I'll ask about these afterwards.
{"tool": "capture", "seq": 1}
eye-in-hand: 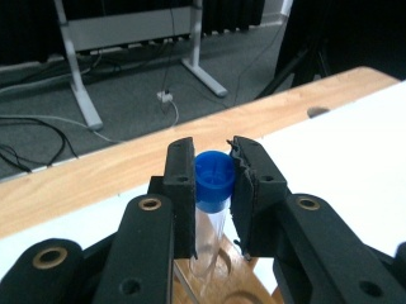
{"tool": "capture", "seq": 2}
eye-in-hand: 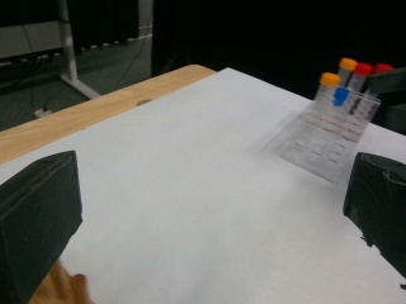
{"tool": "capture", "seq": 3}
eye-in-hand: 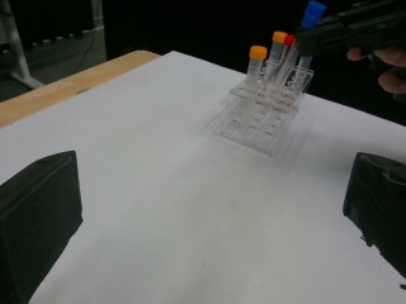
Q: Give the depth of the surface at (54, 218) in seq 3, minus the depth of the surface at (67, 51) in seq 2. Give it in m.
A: -1.491 m.
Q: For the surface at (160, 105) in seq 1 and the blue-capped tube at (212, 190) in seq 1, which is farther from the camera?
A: The surface at (160, 105) in seq 1.
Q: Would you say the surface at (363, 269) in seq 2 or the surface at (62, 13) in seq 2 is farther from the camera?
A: The surface at (62, 13) in seq 2.
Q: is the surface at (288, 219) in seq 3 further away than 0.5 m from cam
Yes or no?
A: No.
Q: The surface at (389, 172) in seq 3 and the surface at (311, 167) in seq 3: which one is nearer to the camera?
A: The surface at (389, 172) in seq 3.
